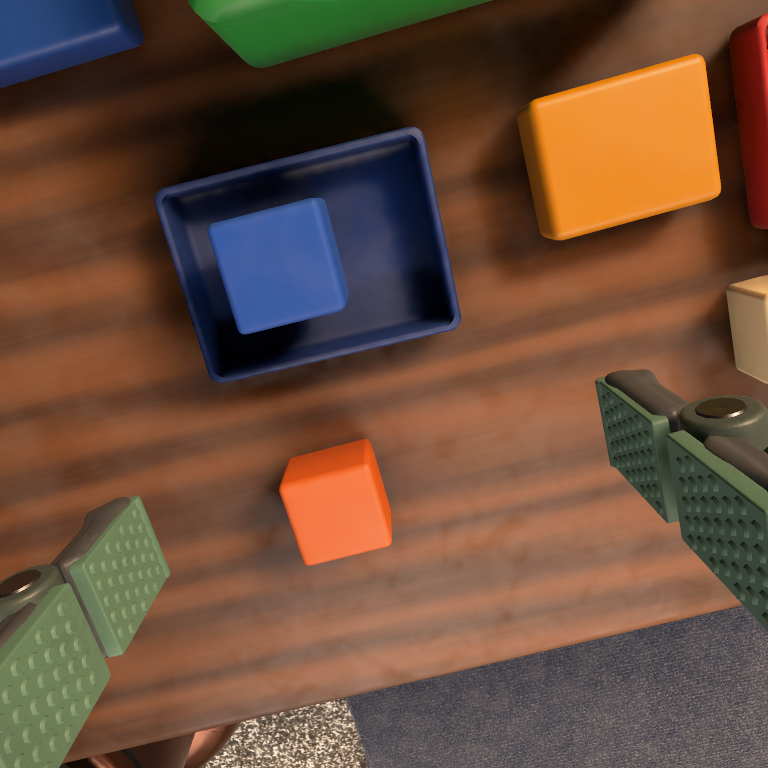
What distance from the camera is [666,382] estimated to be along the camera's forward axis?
1.501 ft

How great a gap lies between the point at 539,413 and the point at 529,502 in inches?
2.63

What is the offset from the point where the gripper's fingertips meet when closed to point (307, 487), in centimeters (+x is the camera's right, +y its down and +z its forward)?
(-4.6, 3.8, 25.4)

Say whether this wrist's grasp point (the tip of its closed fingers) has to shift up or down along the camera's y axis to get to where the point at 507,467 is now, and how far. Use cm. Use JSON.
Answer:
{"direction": "down", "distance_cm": 3.2}

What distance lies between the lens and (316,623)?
50.6cm

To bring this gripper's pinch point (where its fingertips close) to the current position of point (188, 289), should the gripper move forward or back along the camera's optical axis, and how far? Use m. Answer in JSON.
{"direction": "forward", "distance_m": 0.235}

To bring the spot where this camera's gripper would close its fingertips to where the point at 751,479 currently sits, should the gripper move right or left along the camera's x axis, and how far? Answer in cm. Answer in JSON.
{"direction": "right", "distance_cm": 6.2}

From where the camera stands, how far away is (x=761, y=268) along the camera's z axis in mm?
437

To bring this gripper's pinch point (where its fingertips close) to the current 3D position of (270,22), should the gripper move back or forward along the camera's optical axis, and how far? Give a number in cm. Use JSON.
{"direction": "forward", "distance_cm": 14.2}

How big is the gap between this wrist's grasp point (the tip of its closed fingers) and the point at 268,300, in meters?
0.208

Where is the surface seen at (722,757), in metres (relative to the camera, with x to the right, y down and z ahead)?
(0.694, 0.766, 1.383)

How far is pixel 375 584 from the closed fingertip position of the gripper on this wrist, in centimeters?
35.1

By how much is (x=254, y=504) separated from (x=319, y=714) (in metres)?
1.069

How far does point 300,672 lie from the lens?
0.518 metres

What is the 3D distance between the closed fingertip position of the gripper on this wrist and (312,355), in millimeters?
255

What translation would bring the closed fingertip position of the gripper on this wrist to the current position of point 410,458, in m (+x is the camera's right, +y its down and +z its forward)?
(0.021, 0.025, 0.303)

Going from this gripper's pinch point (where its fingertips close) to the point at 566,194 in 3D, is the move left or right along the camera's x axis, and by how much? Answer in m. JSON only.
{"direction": "right", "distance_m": 0.106}

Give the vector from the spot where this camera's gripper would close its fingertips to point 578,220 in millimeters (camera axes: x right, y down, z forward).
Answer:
(114, -121, 221)

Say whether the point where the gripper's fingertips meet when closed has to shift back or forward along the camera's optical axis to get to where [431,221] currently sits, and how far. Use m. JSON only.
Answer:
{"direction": "forward", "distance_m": 0.239}

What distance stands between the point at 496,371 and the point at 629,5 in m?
0.231
